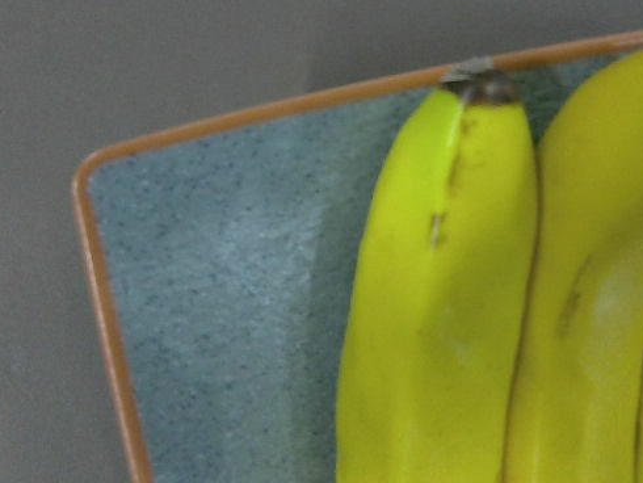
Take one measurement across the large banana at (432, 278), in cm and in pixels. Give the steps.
Real size ≈ 3.7 cm
Endpoints: (359, 267), (524, 292)
Apparent size = √((524 − 359)² + (292 − 267)²) = 167 px
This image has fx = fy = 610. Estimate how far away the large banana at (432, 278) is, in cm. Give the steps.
Depth = focal length × real size ÷ apparent size = 610 × 3.7 ÷ 167 = 13.5 cm
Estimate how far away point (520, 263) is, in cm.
13.5
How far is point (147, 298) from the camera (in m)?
0.138
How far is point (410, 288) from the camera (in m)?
0.129
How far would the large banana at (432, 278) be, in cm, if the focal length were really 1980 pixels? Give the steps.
Depth = focal length × real size ÷ apparent size = 1980 × 3.7 ÷ 167 = 43.9 cm
